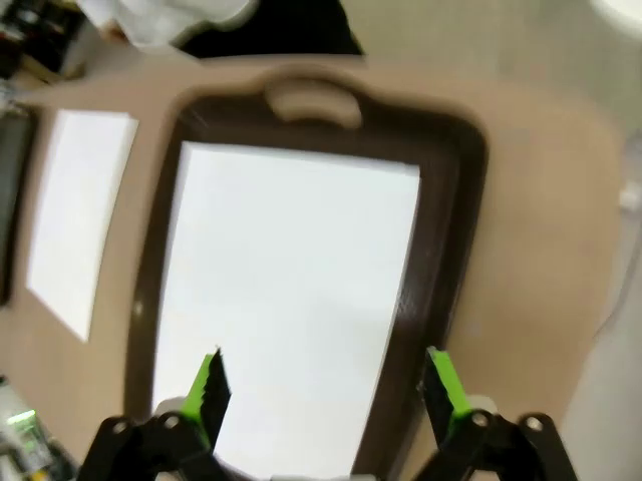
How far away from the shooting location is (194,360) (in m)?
0.331

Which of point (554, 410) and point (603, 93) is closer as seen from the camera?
point (554, 410)

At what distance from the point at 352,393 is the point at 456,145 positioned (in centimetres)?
21.1

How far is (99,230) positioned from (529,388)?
0.485 metres

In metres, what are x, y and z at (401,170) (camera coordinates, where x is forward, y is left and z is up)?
(0.270, -0.060, 0.061)

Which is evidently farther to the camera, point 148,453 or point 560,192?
point 560,192

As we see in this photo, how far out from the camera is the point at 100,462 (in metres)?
0.068

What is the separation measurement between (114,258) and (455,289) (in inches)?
14.51

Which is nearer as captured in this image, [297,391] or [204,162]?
[297,391]

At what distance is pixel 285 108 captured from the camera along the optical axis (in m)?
0.299

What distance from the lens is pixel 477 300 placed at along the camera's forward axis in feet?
0.816

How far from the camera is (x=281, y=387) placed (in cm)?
30.0

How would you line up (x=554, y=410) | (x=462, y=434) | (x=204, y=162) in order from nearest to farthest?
(x=462, y=434)
(x=554, y=410)
(x=204, y=162)

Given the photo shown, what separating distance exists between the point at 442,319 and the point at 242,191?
0.660 feet

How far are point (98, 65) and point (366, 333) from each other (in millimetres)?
2325

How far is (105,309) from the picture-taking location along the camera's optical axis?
38.5 cm

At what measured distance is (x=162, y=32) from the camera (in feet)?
1.489

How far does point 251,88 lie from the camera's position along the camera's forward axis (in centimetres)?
28.7

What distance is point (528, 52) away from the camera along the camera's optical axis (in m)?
0.900

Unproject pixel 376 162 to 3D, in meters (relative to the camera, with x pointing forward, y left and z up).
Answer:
(0.277, -0.042, 0.069)

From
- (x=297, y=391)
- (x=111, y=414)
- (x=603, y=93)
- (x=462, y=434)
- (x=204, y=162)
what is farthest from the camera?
(x=603, y=93)

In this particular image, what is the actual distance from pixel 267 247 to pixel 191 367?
14.8 centimetres

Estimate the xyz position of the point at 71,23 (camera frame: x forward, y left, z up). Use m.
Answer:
(1.889, 1.940, 1.750)
